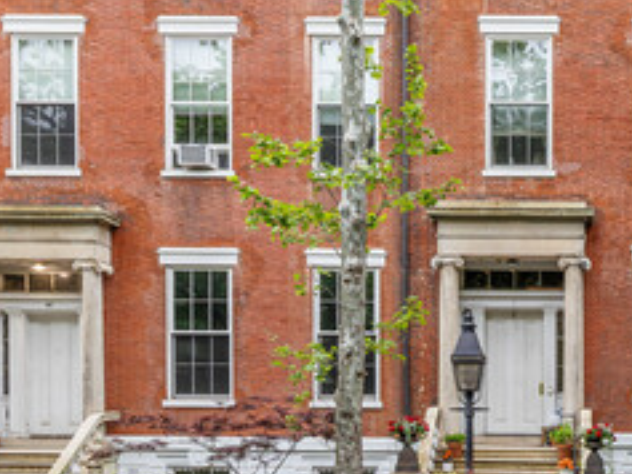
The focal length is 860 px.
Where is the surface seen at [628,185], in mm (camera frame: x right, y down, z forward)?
(5599, -870, 14719)

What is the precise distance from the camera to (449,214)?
14691 millimetres

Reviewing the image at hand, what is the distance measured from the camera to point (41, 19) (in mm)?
16661

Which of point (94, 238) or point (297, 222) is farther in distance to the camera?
point (94, 238)

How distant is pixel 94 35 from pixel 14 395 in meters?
6.62

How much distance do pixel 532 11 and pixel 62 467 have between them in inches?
418

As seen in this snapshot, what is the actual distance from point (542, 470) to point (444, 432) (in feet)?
5.66

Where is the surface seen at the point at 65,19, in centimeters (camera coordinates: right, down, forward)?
(-440, -401, 1655)

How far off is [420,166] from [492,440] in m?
4.99

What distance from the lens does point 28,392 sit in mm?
17655

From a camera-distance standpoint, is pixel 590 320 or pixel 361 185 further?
pixel 590 320

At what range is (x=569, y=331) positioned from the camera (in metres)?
14.6

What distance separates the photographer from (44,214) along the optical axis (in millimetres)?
16007

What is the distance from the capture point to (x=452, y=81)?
15257 millimetres

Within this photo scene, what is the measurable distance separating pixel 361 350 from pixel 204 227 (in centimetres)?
597

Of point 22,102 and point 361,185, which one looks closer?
point 361,185

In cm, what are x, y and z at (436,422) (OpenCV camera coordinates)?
(210, 308, 1492)

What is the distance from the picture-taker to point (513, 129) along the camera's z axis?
15.1 meters

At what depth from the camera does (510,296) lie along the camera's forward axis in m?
15.6

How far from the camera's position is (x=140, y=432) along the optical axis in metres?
16.8

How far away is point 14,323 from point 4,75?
4504 mm
